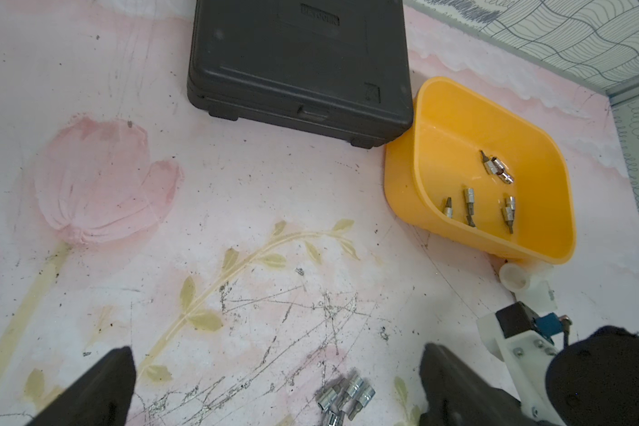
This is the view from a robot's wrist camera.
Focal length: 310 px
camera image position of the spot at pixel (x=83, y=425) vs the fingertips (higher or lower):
lower
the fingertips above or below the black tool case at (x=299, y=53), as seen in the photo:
below
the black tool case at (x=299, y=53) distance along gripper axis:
25 cm
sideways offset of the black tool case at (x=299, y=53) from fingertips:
right: 2 cm
